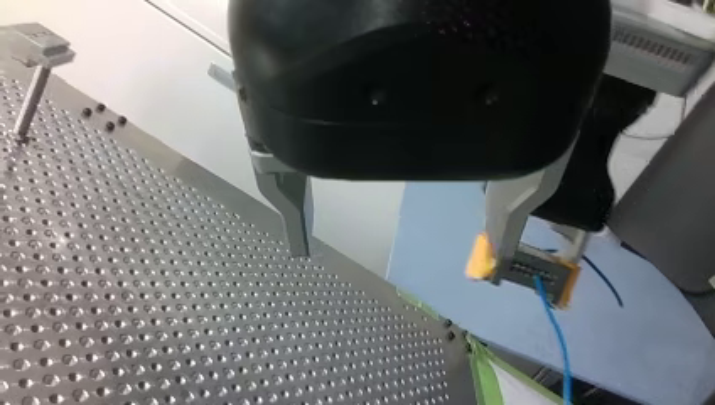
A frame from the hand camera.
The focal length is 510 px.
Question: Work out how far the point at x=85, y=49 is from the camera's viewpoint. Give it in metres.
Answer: The point at x=85, y=49 appears at a camera distance of 1.051 metres.

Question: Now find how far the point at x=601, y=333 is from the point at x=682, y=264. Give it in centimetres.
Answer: A string stretched from the point at x=682, y=264 to the point at x=601, y=333 would measure 42.6 centimetres.

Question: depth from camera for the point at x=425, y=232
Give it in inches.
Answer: Along the camera's viewing axis, the point at x=425, y=232 is 36.0 inches out.

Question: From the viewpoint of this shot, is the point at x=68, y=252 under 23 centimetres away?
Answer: nope

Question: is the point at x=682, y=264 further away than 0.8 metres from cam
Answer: yep

